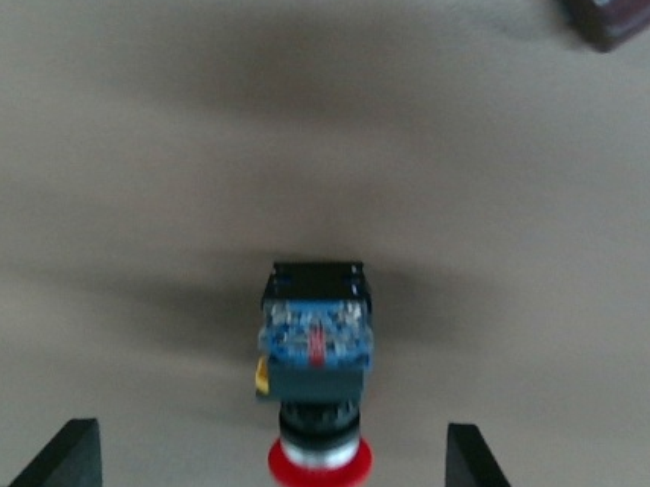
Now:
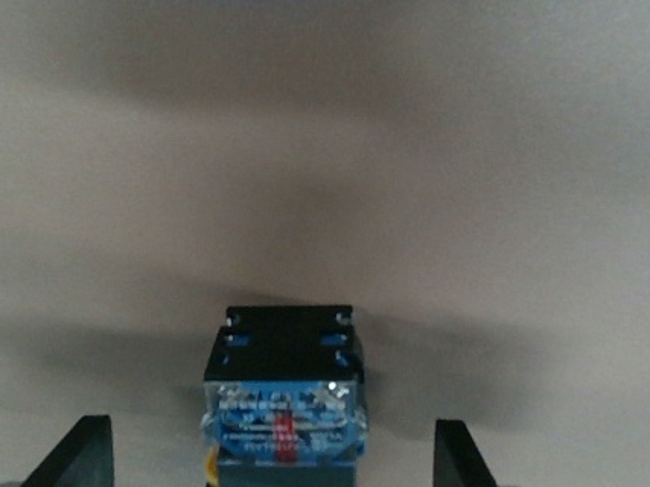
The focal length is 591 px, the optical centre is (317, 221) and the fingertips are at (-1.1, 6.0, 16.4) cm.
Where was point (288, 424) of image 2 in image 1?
[319, 336]
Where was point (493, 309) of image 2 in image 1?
[462, 265]
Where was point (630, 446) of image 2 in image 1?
[567, 373]
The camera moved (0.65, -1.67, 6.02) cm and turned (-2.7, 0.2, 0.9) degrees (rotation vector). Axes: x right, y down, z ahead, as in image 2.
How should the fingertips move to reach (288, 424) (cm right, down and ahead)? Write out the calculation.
Same point in image 1: (319, 336)
Lens distortion: small
Without the rotation = (319, 336) rotated by (2.7, -0.2, -0.9) degrees = (319, 307)
Parallax in y = 307 - 424 = -117 px
Pixels from centre = 307 - 221 = 86 px
Depth = (focal length * move down - pixels from centre * move ahead) / parallax = (591 * (-1.67) - 86 * 6.02) / (-117) = (-986.97 - 517.72) / (-117) = -1504.69 / (-117) = 12.9 cm
Right of the camera = (x - centre x) * depth / focal length = (288 - 317) * 12.9 / 591 = -0.6 cm
Down from the camera = (y - centre y) * depth / focal length = (424 - 221) * 12.9 / 591 = 4.4 cm
Offset = (right, down, depth) - fingertips = (-0.6, 4.4, 12.9) - (-1.1, 6.0, 16.4) = (0.5, -1.6, -3.5) cm
Between the fingers? no
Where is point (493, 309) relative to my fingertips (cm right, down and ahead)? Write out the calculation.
Same point in image 1: (462, 265)
Lens distortion: small
Without the rotation = (462, 265) rotated by (2.7, -0.2, -0.9) degrees = (460, 235)
Parallax in y = 235 - 309 = -74 px
Pixels from centre = 235 - 221 = 14 px
Depth = (focal length * move down - pixels from centre * move ahead) / parallax = (591 * (-1.67) - 14 * 6.02) / (-74) = (-986.97 - 84.28) / (-74) = -1071.25 / (-74) = 14.5 cm
Right of the camera = (x - centre x) * depth / focal length = (493 - 317) * 14.5 / 591 = 4.3 cm
Down from the camera = (y - centre y) * depth / focal length = (309 - 221) * 14.5 / 591 = 2.2 cm
Offset = (right, down, depth) - fingertips = (4.3, 2.2, 14.5) - (-1.1, 6.0, 16.4) = (5.4, -3.8, -1.9) cm
Between the fingers? no
